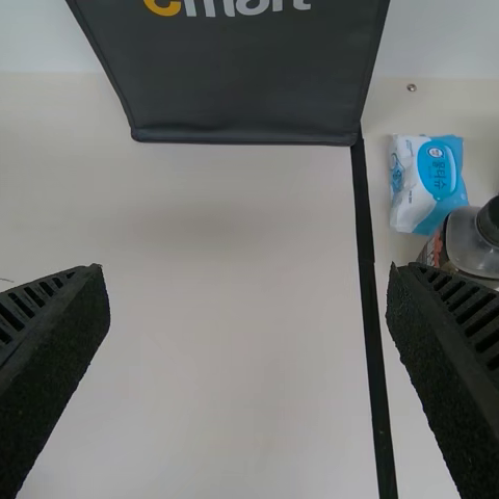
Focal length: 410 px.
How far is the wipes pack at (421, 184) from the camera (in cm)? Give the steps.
True size ~ 8.6 cm
Endpoints: (389, 186), (463, 183)
Apparent size = sqrt((463 - 389)**2 + (186 - 183)**2) = 74 px
Distance = focal length * true size / apparent size = 410 * 8.6 / 74 = 47.6 cm
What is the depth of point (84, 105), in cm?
57.2
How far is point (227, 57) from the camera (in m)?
0.43
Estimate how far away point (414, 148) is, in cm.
48.3
